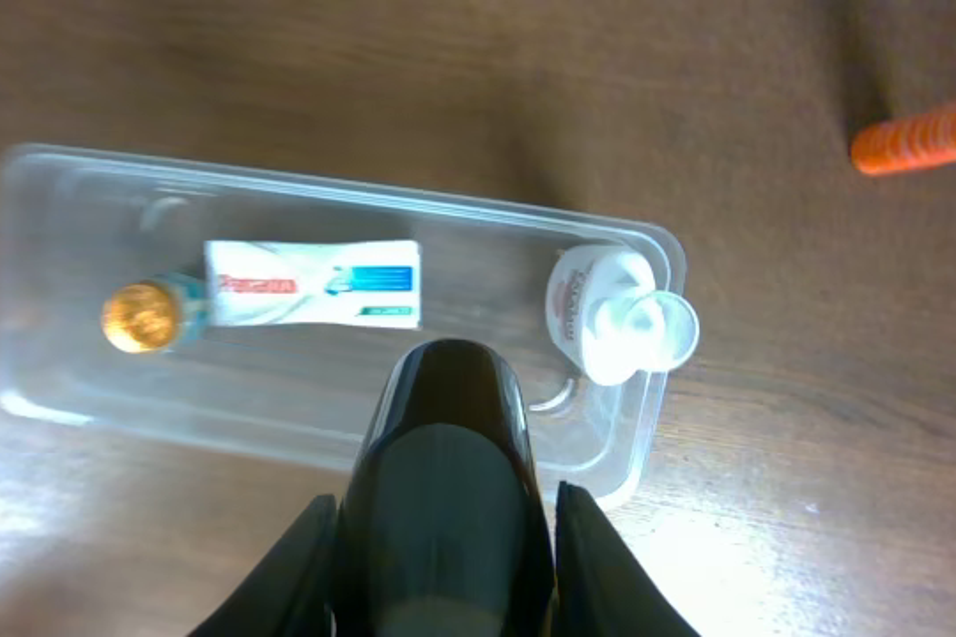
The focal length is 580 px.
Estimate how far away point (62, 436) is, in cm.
39.2
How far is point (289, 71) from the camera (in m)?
0.349
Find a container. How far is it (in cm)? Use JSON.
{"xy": [264, 391], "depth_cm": 37.8}
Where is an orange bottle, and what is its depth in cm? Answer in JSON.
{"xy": [940, 138], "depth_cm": 26.7}
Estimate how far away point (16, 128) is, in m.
0.367
